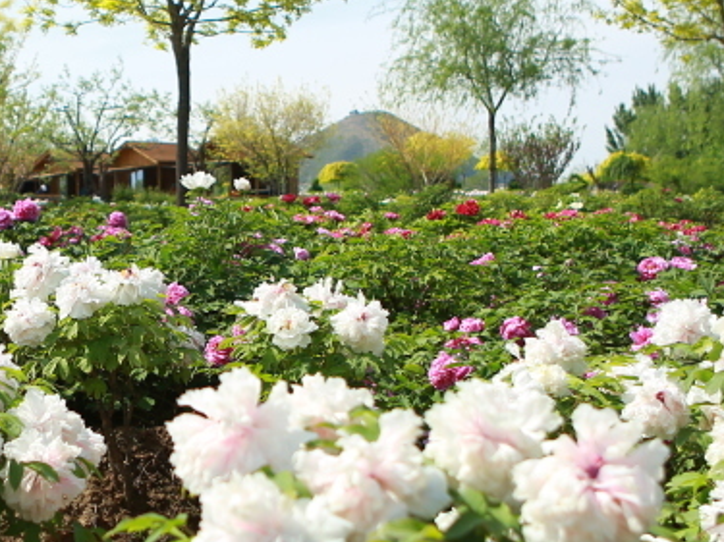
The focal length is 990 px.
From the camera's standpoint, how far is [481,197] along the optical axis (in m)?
20.2

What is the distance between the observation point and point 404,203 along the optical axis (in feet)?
50.2

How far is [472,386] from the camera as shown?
1838 millimetres

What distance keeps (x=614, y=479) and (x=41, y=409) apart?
1605 mm

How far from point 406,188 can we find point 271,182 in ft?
66.8

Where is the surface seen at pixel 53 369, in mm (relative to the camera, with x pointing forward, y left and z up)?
(4189, 1362, -438)

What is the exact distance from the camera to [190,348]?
4570 millimetres

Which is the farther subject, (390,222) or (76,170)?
(76,170)

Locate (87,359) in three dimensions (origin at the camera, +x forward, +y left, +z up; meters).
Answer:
(4.12, 1.18, -0.39)

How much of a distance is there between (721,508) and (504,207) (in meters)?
14.1

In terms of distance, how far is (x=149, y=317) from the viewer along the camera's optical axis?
430cm

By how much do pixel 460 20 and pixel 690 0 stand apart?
2106cm

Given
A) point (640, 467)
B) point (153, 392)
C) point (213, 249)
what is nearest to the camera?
point (640, 467)

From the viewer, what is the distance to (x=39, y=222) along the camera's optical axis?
8.11 meters

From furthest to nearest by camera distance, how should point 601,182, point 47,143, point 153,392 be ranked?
1. point 47,143
2. point 601,182
3. point 153,392

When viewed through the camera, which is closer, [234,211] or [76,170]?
[234,211]

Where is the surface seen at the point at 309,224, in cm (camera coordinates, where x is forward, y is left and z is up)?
(953, 53, 44)

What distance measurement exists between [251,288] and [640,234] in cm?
531

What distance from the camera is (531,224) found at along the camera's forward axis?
11.0 m

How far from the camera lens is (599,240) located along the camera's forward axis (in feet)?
33.8

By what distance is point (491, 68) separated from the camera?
1415 inches

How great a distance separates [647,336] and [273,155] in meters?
42.8

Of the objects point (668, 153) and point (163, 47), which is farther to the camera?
point (668, 153)
